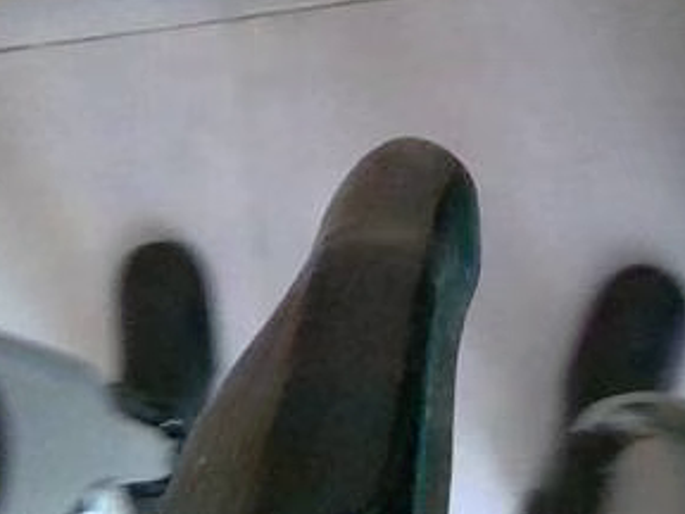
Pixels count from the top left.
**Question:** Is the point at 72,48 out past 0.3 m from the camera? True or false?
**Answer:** True.

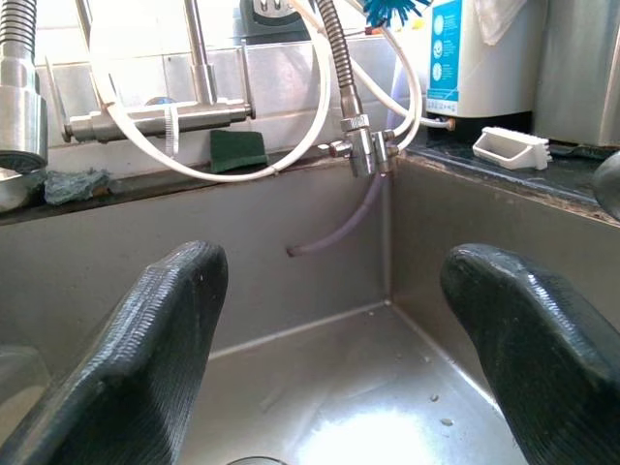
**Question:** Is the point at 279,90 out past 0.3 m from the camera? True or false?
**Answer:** True.

